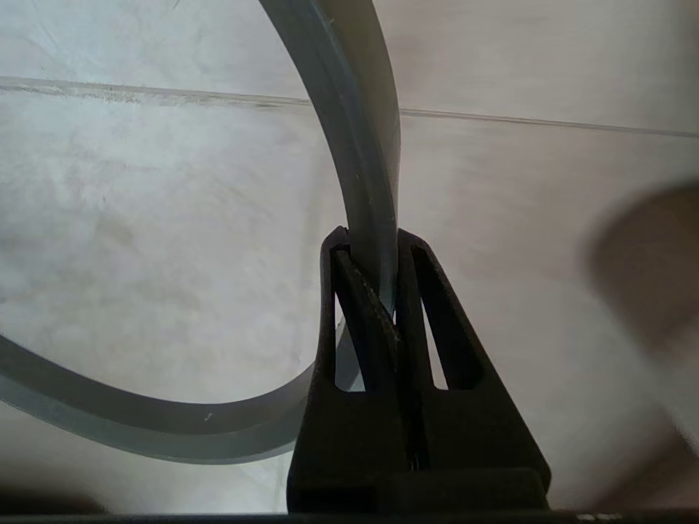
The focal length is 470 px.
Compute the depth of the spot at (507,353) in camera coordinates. approx. 0.462 m
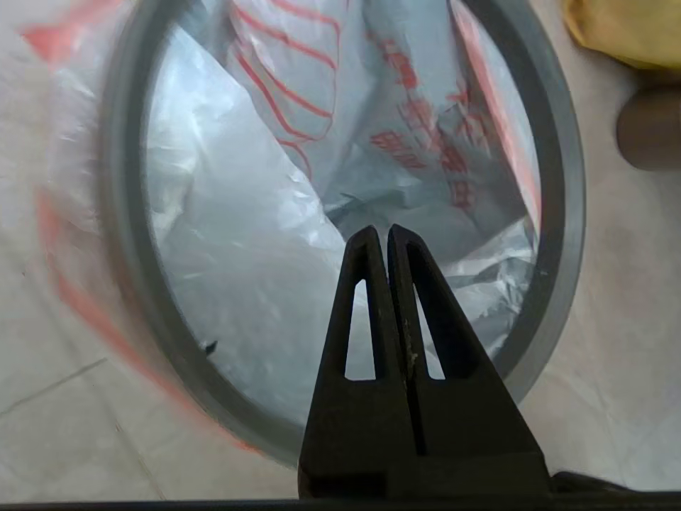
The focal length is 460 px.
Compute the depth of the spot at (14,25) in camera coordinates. approx. 0.383 m
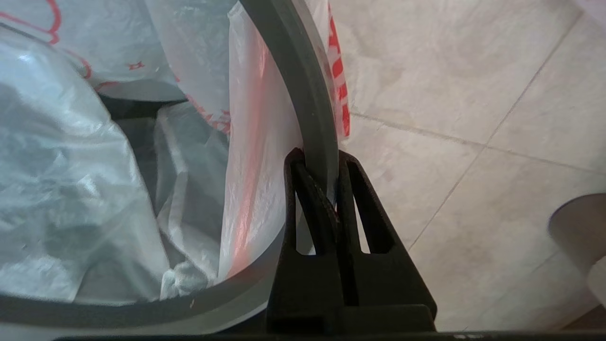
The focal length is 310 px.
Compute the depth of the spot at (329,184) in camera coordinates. approx. 0.121 m
